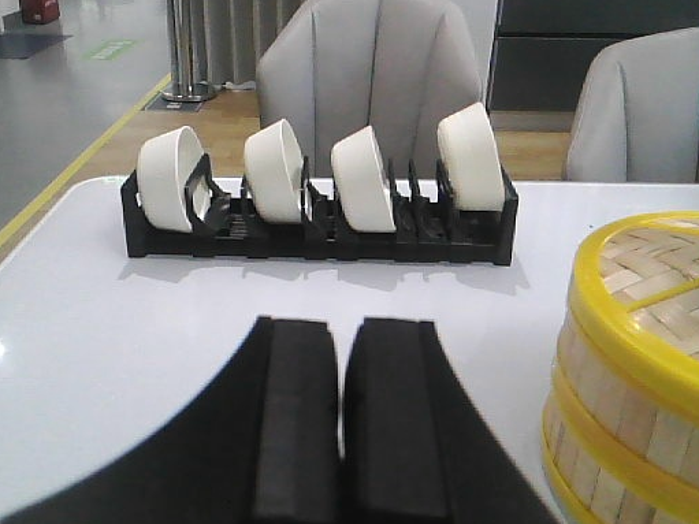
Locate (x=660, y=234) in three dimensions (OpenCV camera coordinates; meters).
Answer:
(0.209, -0.019, 0.456)

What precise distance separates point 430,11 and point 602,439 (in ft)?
4.285

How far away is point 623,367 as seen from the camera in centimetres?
36.7

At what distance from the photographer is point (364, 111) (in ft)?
5.358

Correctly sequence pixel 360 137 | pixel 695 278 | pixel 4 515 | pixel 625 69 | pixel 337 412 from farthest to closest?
pixel 625 69
pixel 360 137
pixel 4 515
pixel 695 278
pixel 337 412

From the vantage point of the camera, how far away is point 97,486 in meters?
0.077

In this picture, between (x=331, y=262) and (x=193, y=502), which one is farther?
(x=331, y=262)

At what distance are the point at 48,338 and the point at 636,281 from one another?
470mm

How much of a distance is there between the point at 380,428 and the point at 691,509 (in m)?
0.338

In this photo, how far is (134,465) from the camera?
3.18 inches

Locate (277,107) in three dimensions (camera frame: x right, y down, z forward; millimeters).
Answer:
(-167, -356, 1525)

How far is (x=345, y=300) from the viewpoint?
0.652 m

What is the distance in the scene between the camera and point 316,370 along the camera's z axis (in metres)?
0.106

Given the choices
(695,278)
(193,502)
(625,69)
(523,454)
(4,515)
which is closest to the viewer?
(193,502)

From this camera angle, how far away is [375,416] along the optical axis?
96mm

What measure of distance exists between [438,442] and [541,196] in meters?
0.833

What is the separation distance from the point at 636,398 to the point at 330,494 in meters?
0.324

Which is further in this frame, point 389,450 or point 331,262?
point 331,262

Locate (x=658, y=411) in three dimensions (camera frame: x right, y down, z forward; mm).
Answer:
(159, 76, 356)

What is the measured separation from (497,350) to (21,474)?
1.231 feet

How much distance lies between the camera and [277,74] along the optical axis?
1.504 metres

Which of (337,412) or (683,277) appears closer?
(337,412)

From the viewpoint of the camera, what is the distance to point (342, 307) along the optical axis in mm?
642
